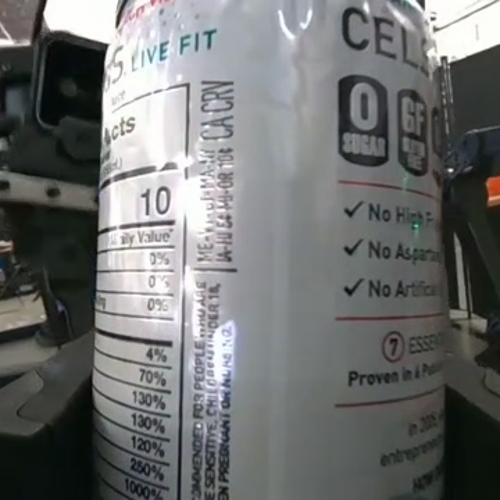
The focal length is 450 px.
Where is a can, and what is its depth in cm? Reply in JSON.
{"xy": [270, 250], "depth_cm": 5.6}
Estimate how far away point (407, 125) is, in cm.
6.1
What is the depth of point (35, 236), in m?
0.198
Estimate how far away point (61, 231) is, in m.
0.200
